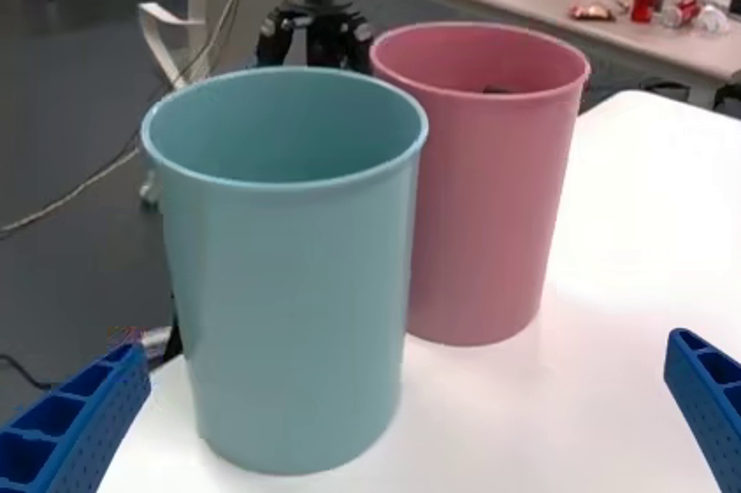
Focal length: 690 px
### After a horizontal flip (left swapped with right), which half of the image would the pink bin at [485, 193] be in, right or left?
Left.

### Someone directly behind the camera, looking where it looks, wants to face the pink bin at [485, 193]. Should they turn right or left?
Right.

